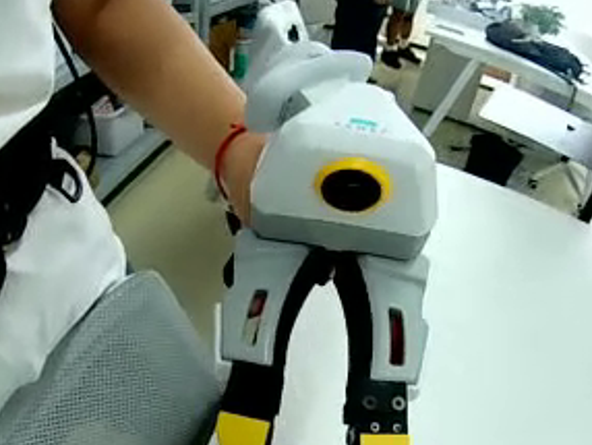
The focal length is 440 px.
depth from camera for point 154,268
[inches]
61.1 inches
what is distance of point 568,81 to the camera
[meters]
1.792 meters
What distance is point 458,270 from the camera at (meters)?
0.576 meters
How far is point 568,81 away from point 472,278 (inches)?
71.5 inches
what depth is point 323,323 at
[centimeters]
48.1 centimeters
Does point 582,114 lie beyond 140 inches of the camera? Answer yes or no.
No
